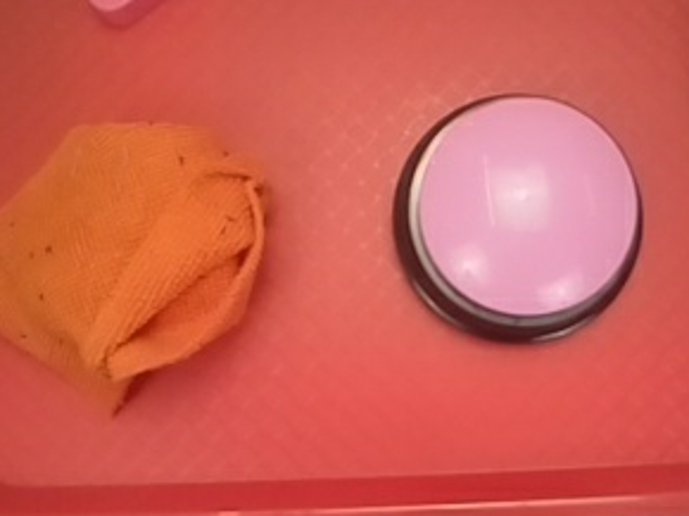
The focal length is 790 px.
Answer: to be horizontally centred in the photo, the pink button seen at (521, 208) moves left.
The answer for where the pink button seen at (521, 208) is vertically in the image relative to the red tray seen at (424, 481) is up.
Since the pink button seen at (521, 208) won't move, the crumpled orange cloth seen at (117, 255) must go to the right in the image to meet it.
